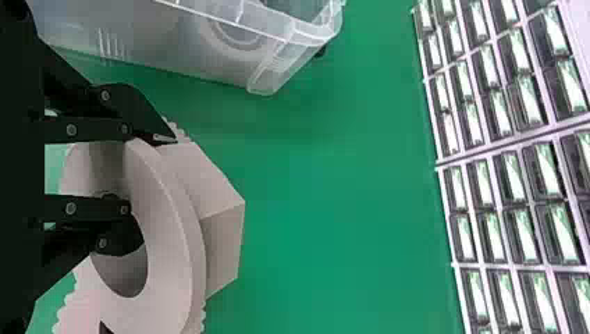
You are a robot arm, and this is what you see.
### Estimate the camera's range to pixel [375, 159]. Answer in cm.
The depth is 46.7 cm.

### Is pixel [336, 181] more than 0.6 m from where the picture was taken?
no

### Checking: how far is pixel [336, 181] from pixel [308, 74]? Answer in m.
Close to 0.164 m.

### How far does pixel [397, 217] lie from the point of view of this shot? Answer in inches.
Depth: 18.1 in.

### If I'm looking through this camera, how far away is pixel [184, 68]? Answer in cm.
The camera is 33.7 cm from pixel [184, 68].

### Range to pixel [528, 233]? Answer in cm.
Depth: 39.2 cm.

